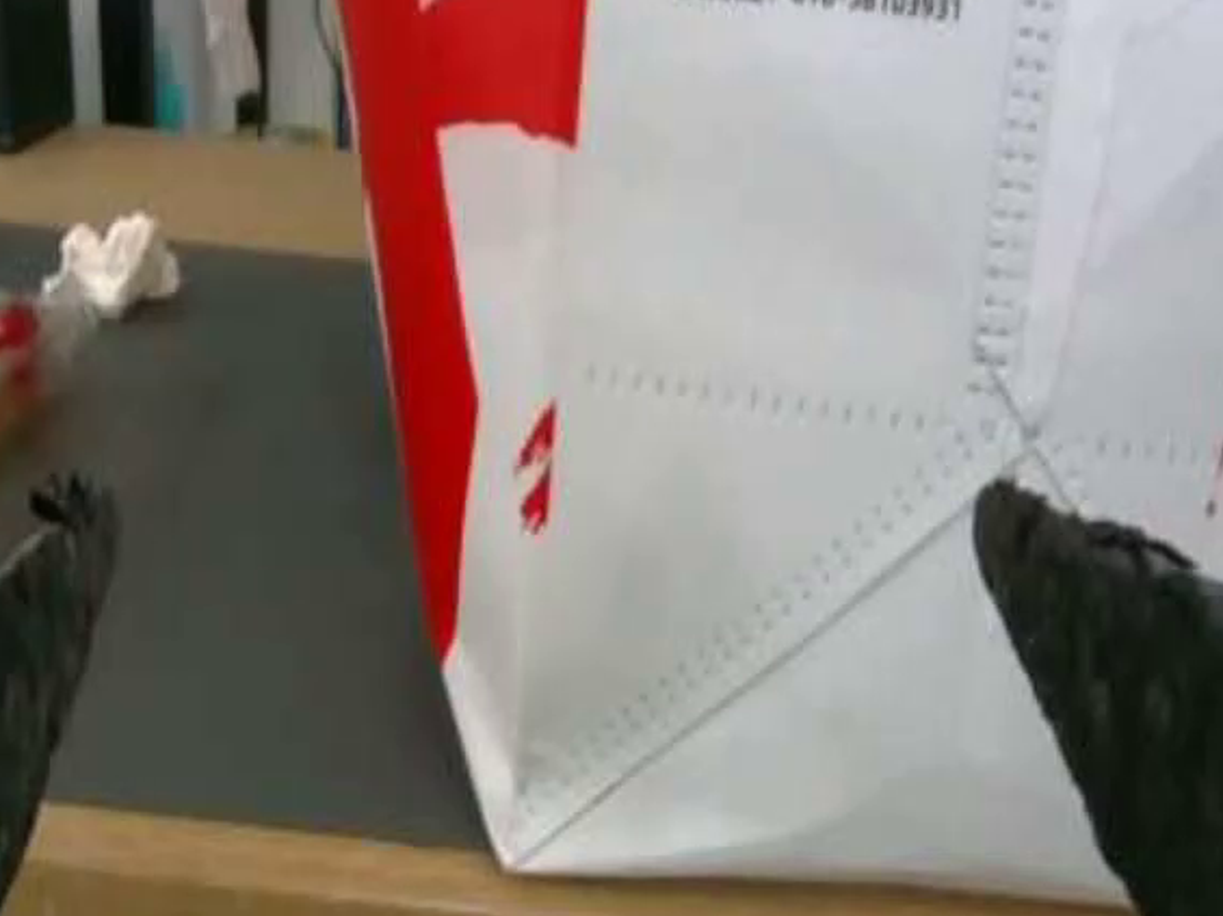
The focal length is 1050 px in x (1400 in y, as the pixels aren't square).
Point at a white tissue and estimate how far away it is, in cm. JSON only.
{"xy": [115, 265], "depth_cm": 49.3}
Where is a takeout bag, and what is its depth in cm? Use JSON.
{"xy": [873, 124], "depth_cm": 20.2}
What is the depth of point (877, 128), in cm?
20.2
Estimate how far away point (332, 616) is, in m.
0.335
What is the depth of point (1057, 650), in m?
0.105
